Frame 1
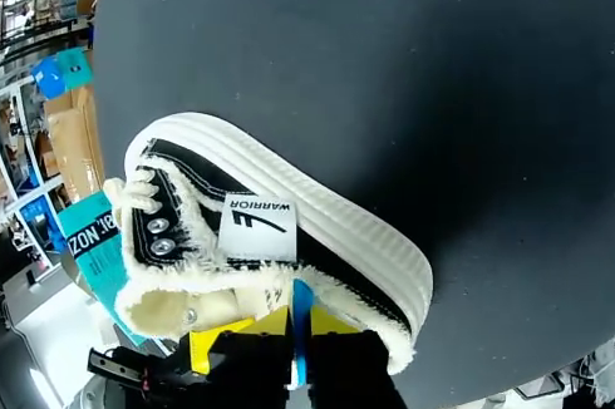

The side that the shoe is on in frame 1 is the left.
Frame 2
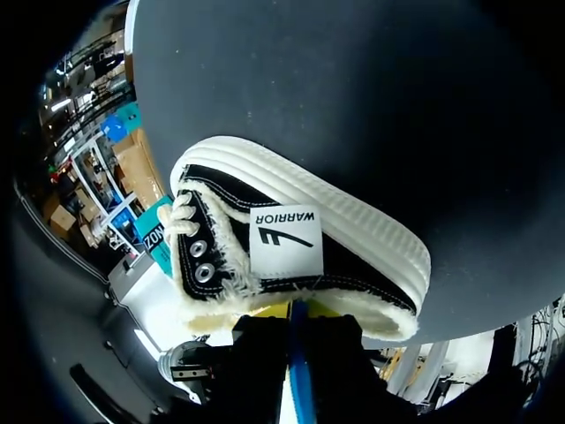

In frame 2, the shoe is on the right.
